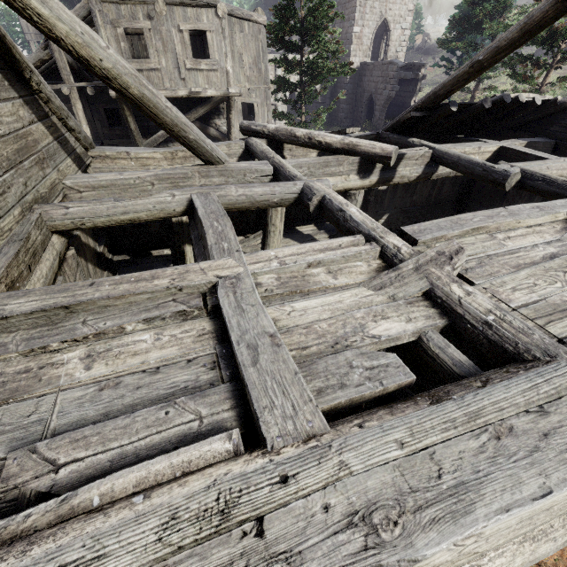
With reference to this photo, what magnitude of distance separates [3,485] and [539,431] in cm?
314

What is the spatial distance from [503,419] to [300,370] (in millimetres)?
1309

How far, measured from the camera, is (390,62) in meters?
23.1

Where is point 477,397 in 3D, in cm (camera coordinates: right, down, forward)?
(124, 73, 182)

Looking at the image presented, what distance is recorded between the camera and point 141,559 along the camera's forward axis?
1.26m

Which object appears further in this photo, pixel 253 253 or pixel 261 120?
pixel 261 120

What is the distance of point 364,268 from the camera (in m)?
3.36

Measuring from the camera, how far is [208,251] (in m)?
3.56

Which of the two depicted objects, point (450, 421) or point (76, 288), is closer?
point (450, 421)

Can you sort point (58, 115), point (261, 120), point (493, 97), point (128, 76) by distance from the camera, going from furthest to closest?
point (261, 120), point (493, 97), point (58, 115), point (128, 76)

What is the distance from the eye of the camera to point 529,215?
13.9 feet

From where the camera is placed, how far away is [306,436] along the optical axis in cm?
167

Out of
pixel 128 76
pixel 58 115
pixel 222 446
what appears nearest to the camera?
pixel 222 446

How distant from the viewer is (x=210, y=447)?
166cm

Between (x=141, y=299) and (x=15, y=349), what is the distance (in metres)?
1.00

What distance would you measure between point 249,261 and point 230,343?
3.82ft

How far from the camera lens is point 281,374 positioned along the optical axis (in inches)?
79.9

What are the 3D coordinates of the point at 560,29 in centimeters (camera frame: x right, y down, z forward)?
(1089, -998, 1115)

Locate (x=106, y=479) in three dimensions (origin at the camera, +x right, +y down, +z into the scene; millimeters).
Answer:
(-962, 1068, 1543)

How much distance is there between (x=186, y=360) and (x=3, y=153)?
3902 millimetres

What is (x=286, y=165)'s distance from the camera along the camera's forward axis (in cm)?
625

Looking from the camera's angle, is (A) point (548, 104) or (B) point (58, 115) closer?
(B) point (58, 115)

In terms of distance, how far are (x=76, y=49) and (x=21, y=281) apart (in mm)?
3088
